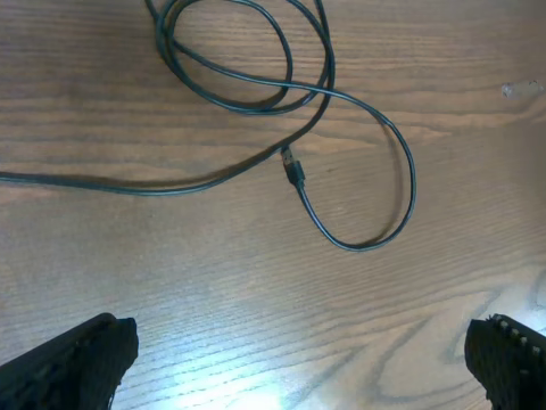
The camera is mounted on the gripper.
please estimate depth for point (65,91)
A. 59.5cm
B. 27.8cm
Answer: B
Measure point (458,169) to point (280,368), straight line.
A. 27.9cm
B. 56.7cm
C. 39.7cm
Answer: A
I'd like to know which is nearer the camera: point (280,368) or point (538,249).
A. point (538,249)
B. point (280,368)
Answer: B
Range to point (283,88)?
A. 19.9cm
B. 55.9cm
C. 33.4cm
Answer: C
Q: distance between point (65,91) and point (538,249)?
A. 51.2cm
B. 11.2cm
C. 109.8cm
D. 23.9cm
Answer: A
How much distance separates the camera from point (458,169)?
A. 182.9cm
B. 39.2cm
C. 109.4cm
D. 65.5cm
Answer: B
